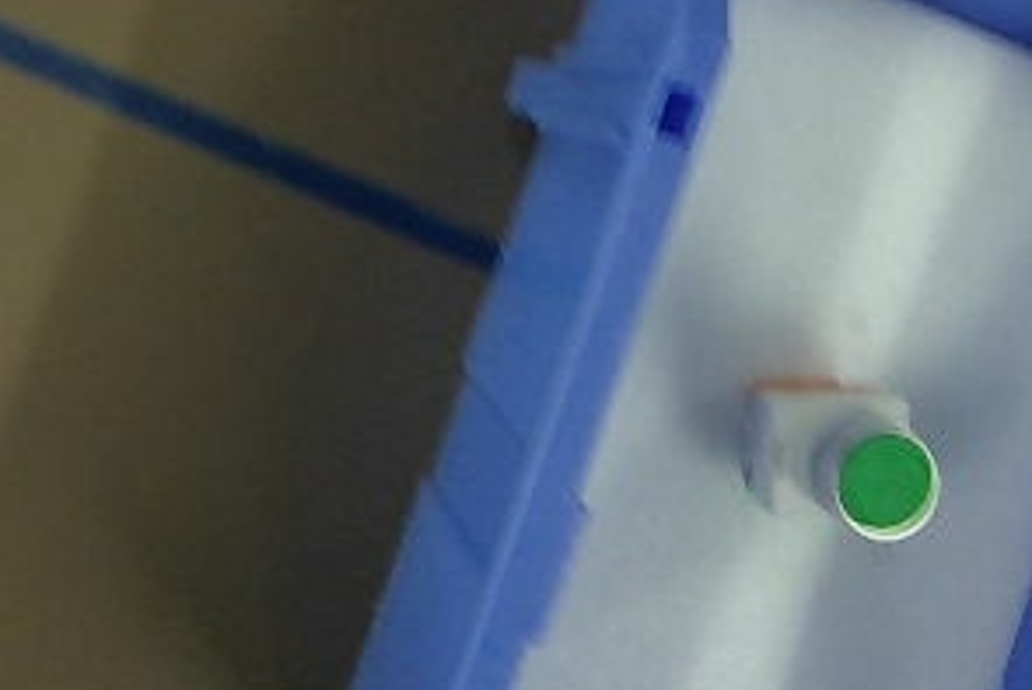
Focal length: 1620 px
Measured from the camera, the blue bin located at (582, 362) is 33.3 cm away.
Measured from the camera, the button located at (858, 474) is 42.9 cm away.
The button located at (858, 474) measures 2.7 cm across.
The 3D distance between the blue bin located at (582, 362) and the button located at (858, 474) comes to 13.1 cm.
